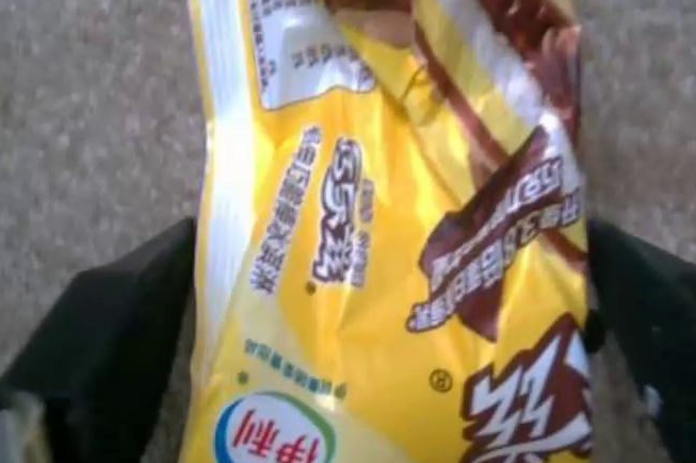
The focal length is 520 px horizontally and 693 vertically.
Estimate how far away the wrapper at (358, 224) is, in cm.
10.8
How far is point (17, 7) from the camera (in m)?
0.143
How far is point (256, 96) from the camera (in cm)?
11.8
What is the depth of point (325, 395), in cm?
9.7
